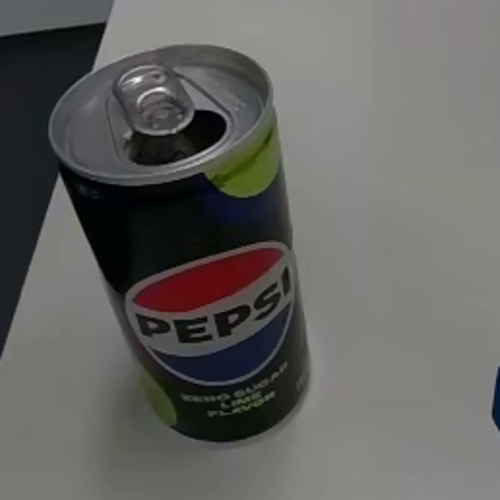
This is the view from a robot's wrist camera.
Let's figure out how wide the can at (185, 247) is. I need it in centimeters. 4.6 centimeters
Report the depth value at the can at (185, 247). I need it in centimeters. 16.8 centimeters
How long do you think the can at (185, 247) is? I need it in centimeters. 11.0 centimeters
